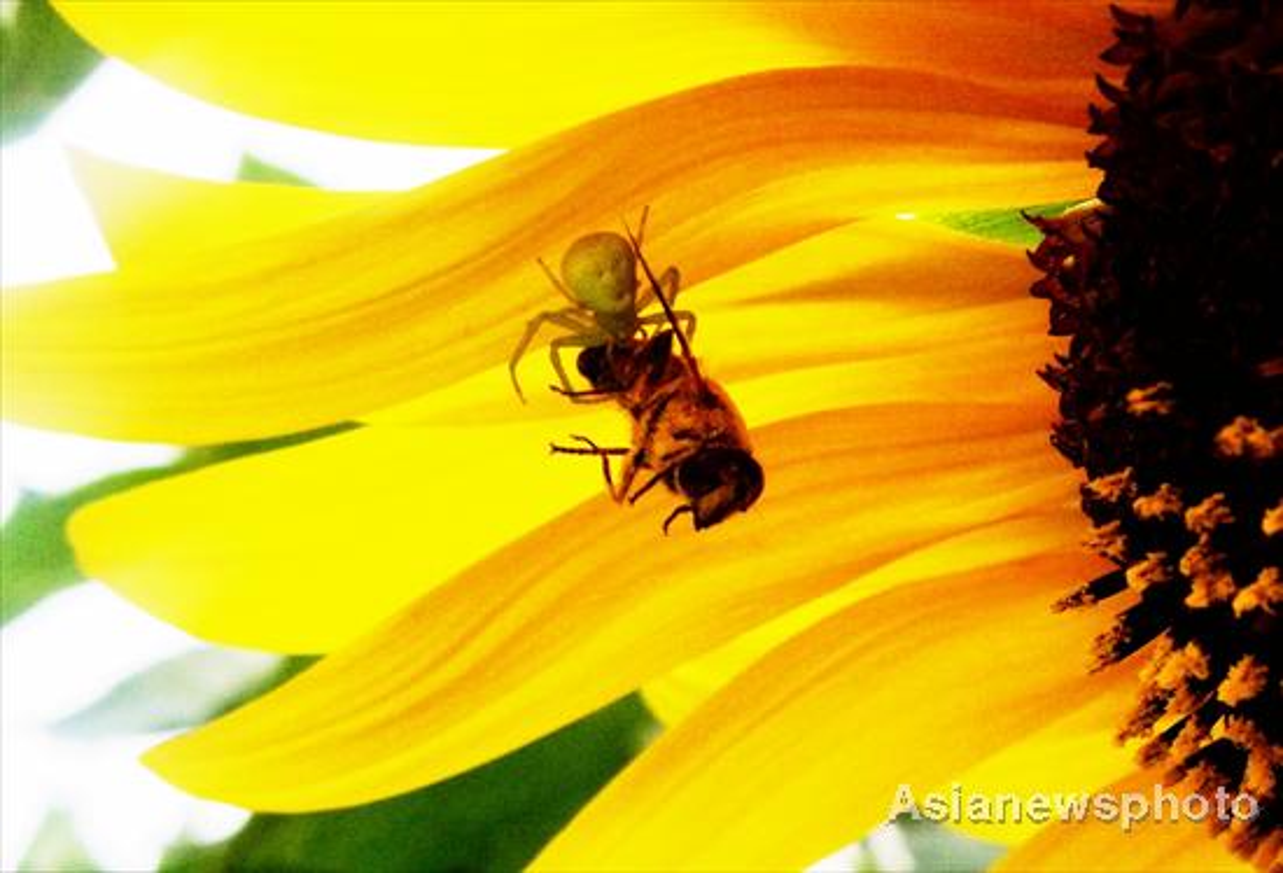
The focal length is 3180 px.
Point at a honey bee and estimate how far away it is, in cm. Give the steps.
Location: (670, 421)
Endpoints: (628, 232), (724, 519)
Apparent size = √((724 − 628)² + (519 − 232)²) = 303 px
Physical size ≈ 1.4 cm
Depth = focal length × physical size / apparent size = 3180 × 1.4 / 303 = 14.7 cm
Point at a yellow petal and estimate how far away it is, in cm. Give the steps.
Location: (507, 454)
Endpoints: (115, 587), (1025, 278)
Apparent size = √((1025 − 115)² + (587 − 278)²) = 961 px
Physical size ≈ 4.8 cm
Depth = focal length × physical size / apparent size = 3180 × 4.8 / 961 = 15.9 cm
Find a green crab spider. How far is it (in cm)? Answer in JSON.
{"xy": [598, 302], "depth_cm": 13.9}
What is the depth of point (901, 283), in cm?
15.9
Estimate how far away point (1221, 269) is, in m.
0.142
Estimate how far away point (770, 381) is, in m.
0.161
